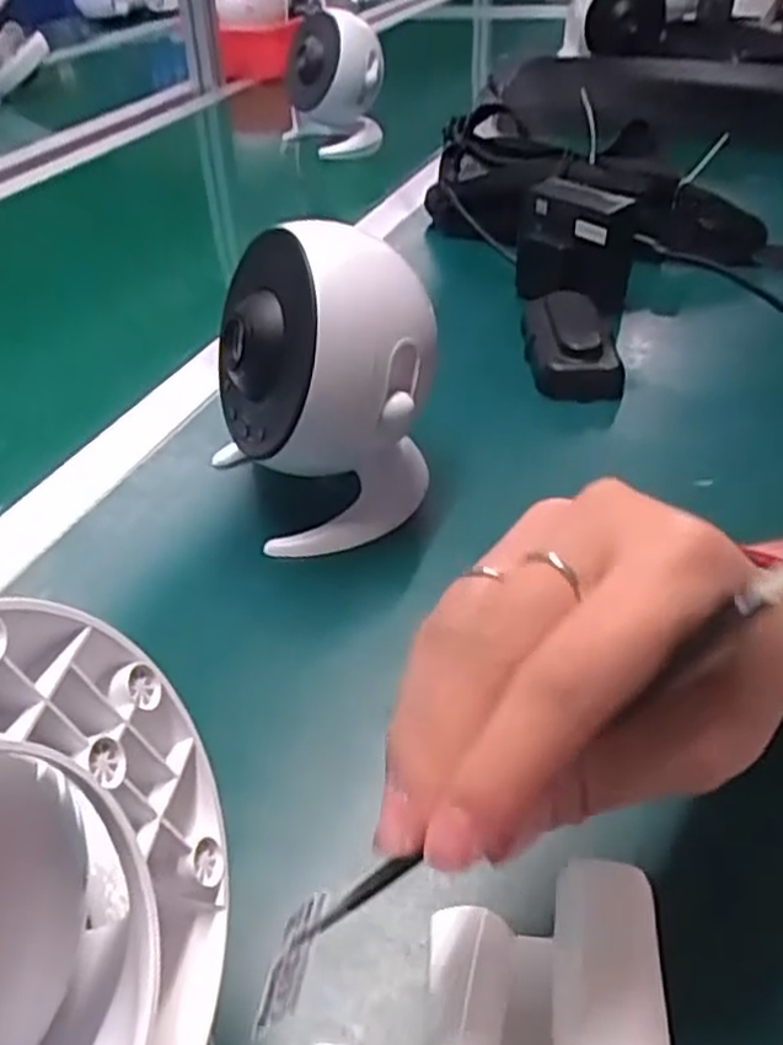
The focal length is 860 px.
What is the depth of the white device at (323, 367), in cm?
41.6
